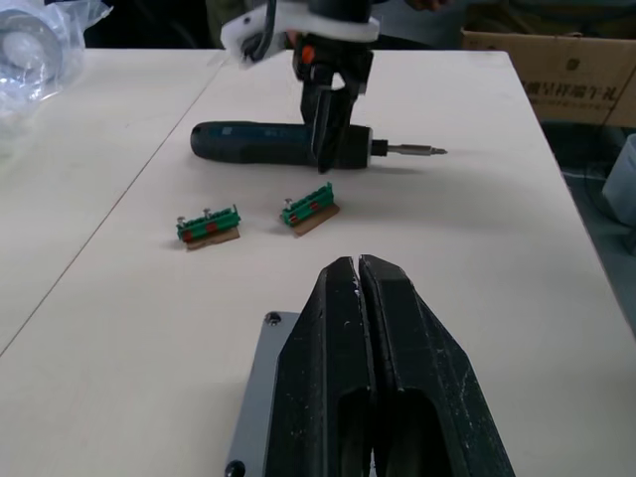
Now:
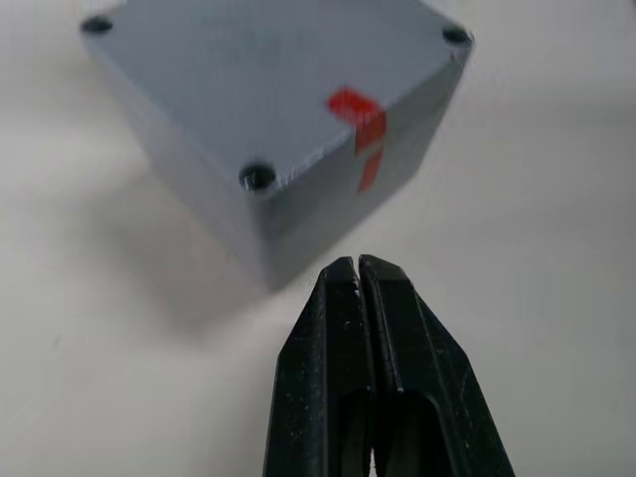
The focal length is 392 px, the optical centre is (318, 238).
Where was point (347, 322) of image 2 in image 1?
on the gripper
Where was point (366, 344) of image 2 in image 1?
on the gripper
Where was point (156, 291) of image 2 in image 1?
out of view
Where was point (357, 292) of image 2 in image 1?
on the gripper
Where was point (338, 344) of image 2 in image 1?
on the gripper
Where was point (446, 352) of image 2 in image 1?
on the gripper
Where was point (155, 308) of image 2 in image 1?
out of view
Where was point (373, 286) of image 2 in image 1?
on the gripper
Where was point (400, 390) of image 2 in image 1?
on the gripper
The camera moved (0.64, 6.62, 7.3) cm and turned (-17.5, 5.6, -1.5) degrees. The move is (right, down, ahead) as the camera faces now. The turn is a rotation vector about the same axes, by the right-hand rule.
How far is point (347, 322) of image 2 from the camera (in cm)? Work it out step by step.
Match in image 1: it moves with the camera, so can't triangulate
Estimated depth ≈ 6.8 cm
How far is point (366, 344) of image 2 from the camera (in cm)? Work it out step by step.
Match in image 1: it moves with the camera, so can't triangulate
Estimated depth ≈ 6.4 cm
